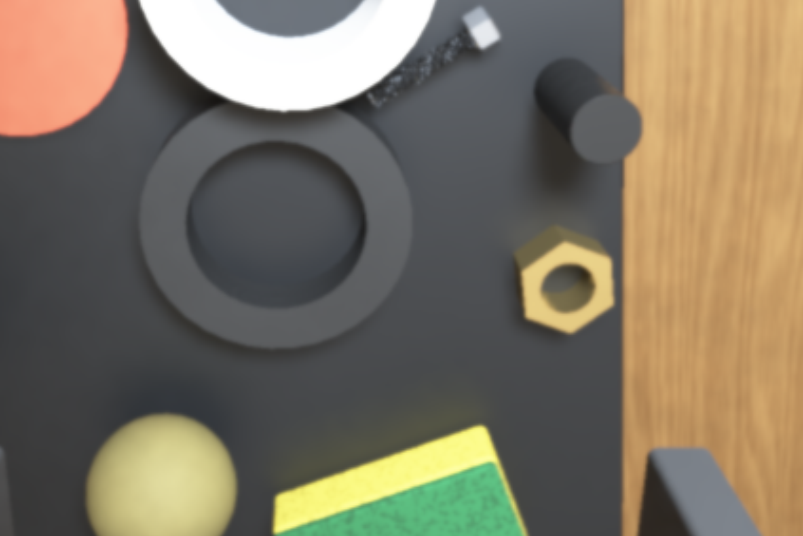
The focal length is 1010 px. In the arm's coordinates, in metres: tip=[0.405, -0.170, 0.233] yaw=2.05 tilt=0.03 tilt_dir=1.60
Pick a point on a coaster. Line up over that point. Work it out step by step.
Coaster: at (8, 18)
Going straight down, the gripper lands at: (309, 64)
Gap right in the image ≈ -0.122 m
Gap up in the image ≈ 0.009 m
Image right, in the arm's axes = (cos(yaw), sin(yaw)) = (cos(2.05), sin(2.05)) = (-0.461, 0.887)
Image up, in the arm's axes = (-sin(yaw), cos(yaw)) = (-0.887, -0.461)
Move = gap right · image right + gap up · image up = -0.122 · (-0.461, 0.887) + 0.009 · (-0.887, -0.461) = (0.048, -0.112) m
New position = tip + move = (0.405, -0.170) + (0.048, -0.112) = (0.453, -0.282) m
Distance to move = √(0.048² + (-0.112)²) = 0.122 m
Lined up to begin with (within 0.02 m)? 0.122 ≥ 0.02, so no
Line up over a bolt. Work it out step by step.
Bolt: at (439, 56)
Going straight down, the gripper lands at: (309, 64)
Gap right in the image ≈ 0.054 m
Gap up in the image ≈ -0.005 m
Image right, in the arm's axes = (cos(yaw), sin(yaw)) = (cos(2.05), sin(2.05)) = (-0.461, 0.887)
Image up, in the arm's axes = (-sin(yaw), cos(yaw)) = (-0.887, -0.461)
Move = gap right · image right + gap up · image up = 0.054 · (-0.461, 0.887) + (-0.005) · (-0.887, -0.461) = (-0.020, 0.050) m
New position = tip + move = (0.405, -0.170) + (-0.020, 0.050) = (0.385, -0.120) m
Distance to move = √((-0.020)² + 0.050²) = 0.054 m
Lined up to begin with (within 0.02 m)? 0.054 ≥ 0.02, so no
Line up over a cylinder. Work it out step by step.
Cylinder: at (587, 111)
Going straight down, the gripper lands at: (309, 64)
Gap right in the image ≈ 0.102 m
Gap up in the image ≈ -0.015 m
Image right, in the arm's axes = (cos(yaw), sin(yaw)) = (cos(2.05), sin(2.05)) = (-0.461, 0.887)
Image up, in the arm's axes = (-sin(yaw), cos(yaw)) = (-0.887, -0.461)
Move = gap right · image right + gap up · image up = 0.102 · (-0.461, 0.887) + (-0.015) · (-0.887, -0.461) = (-0.034, 0.097) m
New position = tip + move = (0.405, -0.170) + (-0.034, 0.097) = (0.371, -0.073) m
Distance to move = √((-0.034)² + 0.097²) = 0.103 m
Lined up to begin with (within 0.02 m)? 0.103 ≥ 0.02, so no
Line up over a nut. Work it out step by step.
Nut: at (572, 299)
Going straight down, the gripper lands at: (309, 64)
Gap right in the image ≈ 0.118 m
Gap up in the image ≈ -0.117 m
Image right, in the arm's axes = (cos(yaw), sin(yaw)) = (cos(2.05), sin(2.05)) = (-0.461, 0.887)
Image up, in the arm's axes = (-sin(yaw), cos(yaw)) = (-0.887, -0.461)
Move = gap right · image right + gap up · image up = 0.118 · (-0.461, 0.887) + (-0.117) · (-0.887, -0.461) = (0.049, 0.159) m
New position = tip + move = (0.405, -0.170) + (0.049, 0.159) = (0.454, -0.011) m
Distance to move = √(0.049² + 0.159²) = 0.166 m
Lined up to begin with (within 0.02 m)? 0.166 ≥ 0.02, so no
